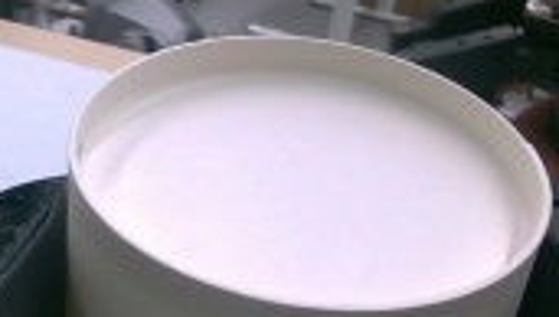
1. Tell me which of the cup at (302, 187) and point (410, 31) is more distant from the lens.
Point (410, 31).
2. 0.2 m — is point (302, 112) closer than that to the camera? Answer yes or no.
Yes.
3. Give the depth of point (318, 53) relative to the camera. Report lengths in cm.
11.0 cm.
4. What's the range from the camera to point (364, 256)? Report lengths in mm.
81 mm.
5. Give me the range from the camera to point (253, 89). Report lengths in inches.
4.2 in.
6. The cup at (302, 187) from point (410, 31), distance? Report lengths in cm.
21.3 cm.
